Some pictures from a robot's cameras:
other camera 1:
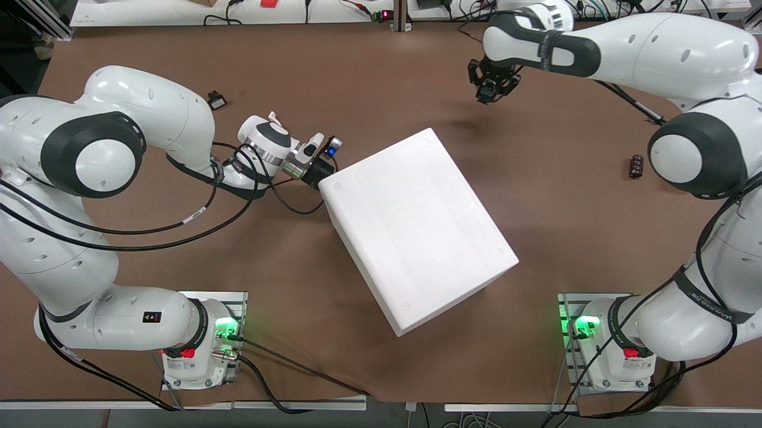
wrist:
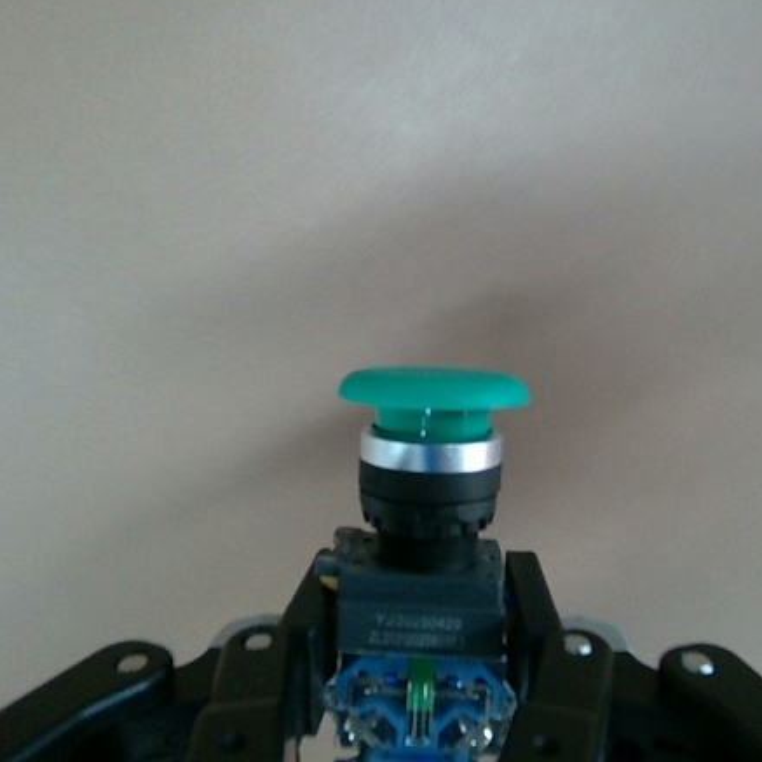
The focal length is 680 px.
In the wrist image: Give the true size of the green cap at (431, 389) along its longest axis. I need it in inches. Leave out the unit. 1.3
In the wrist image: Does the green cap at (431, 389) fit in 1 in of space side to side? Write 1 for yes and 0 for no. 1
